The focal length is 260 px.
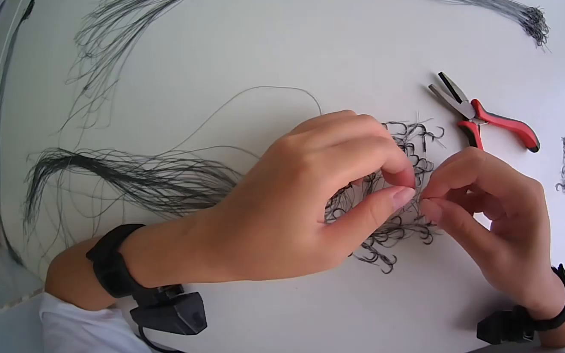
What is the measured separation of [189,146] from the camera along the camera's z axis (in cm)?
19.4

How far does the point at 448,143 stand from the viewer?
0.556 ft

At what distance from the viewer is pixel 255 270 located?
0.13m

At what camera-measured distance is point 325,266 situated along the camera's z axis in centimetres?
12.5

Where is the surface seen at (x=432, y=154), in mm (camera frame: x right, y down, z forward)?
(110, -15, 171)

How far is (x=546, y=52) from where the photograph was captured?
145 mm

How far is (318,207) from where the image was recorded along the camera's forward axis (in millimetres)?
115

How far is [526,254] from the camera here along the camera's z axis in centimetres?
9.1

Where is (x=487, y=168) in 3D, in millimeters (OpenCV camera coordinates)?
(105, -2, 106)

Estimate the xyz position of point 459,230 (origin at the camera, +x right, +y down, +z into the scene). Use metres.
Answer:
(0.095, 0.032, 0.118)

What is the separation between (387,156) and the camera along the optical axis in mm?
122

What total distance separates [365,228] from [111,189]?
0.700 ft

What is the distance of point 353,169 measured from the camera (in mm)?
115
